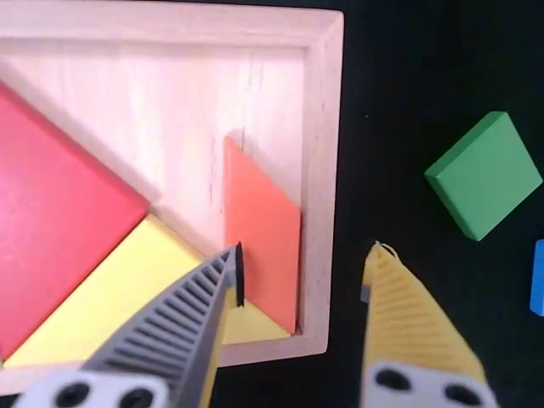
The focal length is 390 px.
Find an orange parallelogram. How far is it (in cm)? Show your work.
Location: (263, 246)
Endpoints: (225, 235), (300, 235)
Size in pixels = 300 - 225 = 75 px
True size ≈ 2.7 cm
Depth = focal length · true size / size in pixels = 390 · 2.7 / 75 = 14.0 cm
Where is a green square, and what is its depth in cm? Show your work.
Location: (484, 174)
Endpoints: (448, 210), (522, 142)
Size in pixels = √((522 - 448)² + (210 - 142)²) = 100 px
True size ≈ 3.6 cm
Depth = focal length · true size / size in pixels = 390 · 3.6 / 100 = 14.0 cm
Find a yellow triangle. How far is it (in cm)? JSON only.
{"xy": [127, 298], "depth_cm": 13.2}
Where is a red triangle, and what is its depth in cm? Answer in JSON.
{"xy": [59, 246], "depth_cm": 12.3}
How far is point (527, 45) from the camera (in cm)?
14.4
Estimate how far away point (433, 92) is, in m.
0.141
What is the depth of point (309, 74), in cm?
12.9
